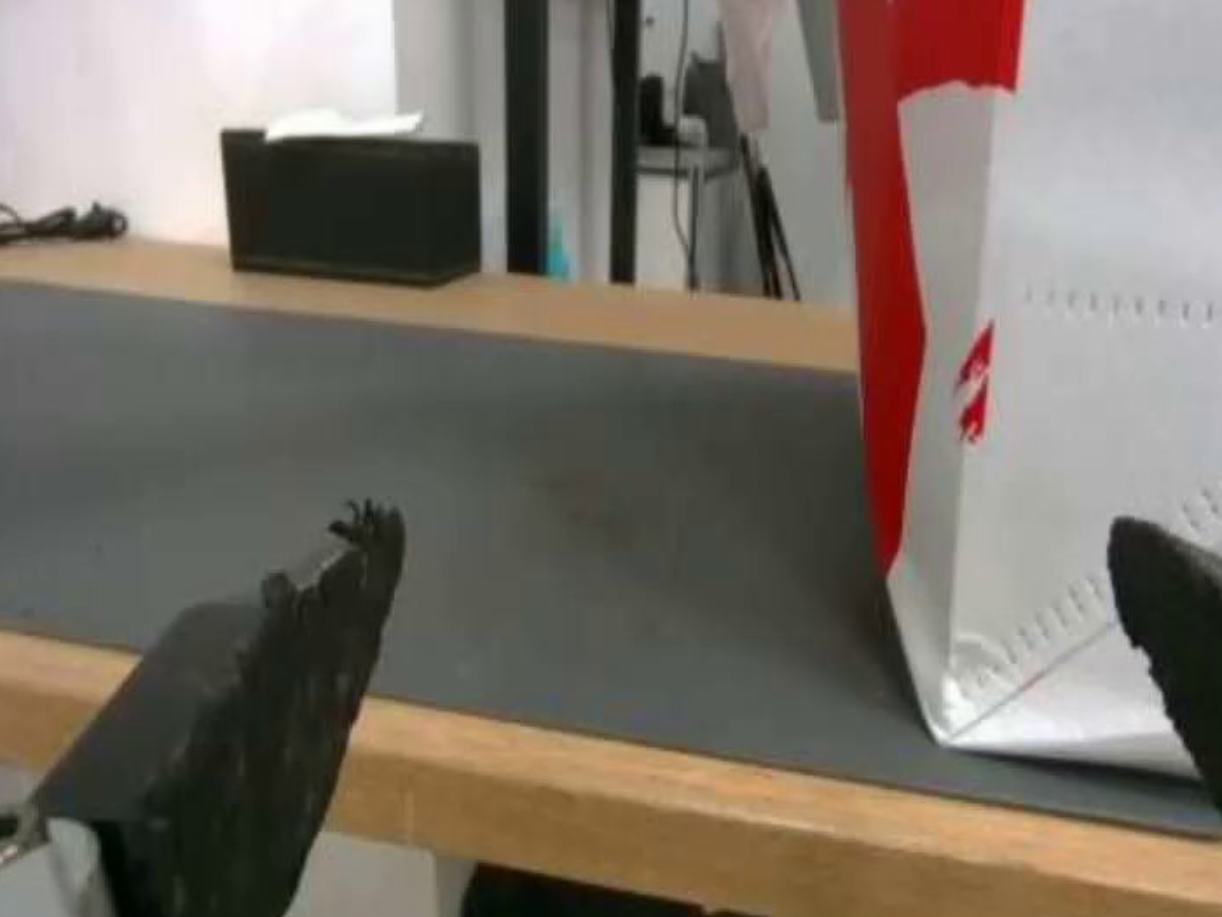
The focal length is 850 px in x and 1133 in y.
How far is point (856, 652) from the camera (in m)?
0.31
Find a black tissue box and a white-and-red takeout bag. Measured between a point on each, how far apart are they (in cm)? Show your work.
Black tissue box: at (358, 208), depth ≈ 75.2 cm
White-and-red takeout bag: at (1186, 159), depth ≈ 20.8 cm
Offset across the image ≈ 44.7 cm
Depth offset = 75.2 - 20.8 = 54.4 cm
Straight-line distance = √(offset across the image² + depth offset²) = √(44.7² + 54.4²) = 70.4 cm
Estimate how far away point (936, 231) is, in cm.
23.2
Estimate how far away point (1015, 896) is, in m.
0.23
